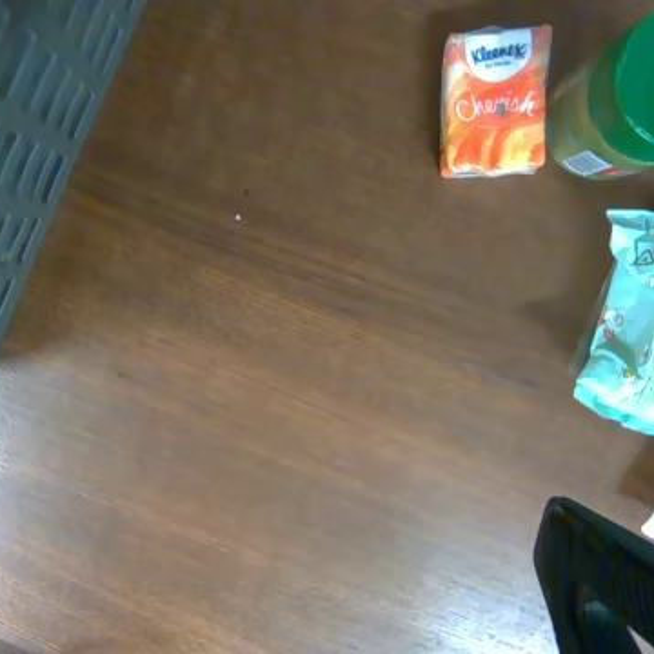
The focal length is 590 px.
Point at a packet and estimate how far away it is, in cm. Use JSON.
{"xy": [493, 57], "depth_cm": 31.6}
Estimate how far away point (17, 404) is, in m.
0.39
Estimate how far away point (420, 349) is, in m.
0.36
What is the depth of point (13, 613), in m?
0.40
